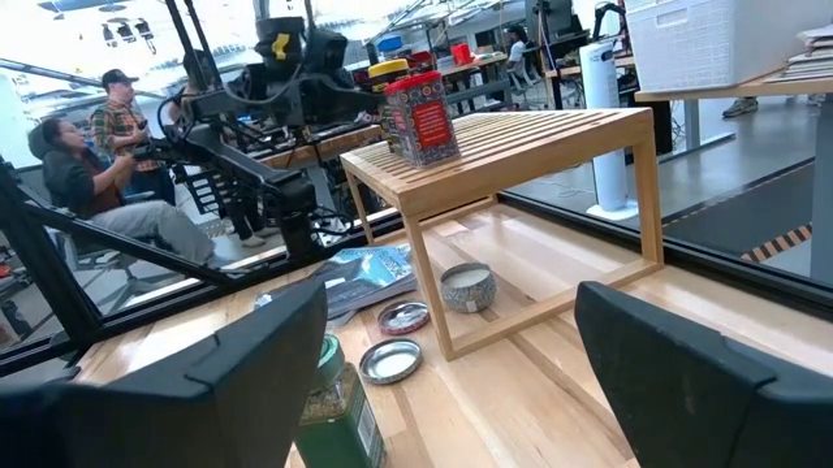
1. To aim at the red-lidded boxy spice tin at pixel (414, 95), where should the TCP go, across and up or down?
left: 11 mm, up: 38 mm
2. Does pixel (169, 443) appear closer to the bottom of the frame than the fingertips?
yes
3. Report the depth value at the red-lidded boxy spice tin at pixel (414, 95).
around 375 mm
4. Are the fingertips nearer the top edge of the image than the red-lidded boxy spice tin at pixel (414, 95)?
no
